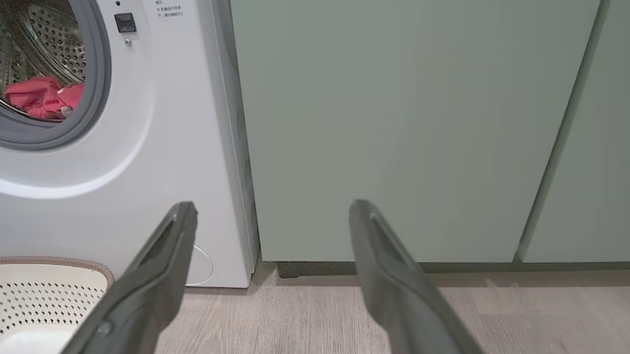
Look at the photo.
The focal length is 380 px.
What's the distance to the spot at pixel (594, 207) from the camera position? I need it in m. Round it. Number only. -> 0.63
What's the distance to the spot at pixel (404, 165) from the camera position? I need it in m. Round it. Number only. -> 0.58
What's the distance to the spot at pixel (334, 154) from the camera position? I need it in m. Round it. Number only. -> 0.57
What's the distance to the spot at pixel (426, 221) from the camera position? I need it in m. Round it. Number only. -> 0.64
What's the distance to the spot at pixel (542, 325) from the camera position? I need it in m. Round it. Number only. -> 0.69
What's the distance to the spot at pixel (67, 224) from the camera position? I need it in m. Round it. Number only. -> 0.63
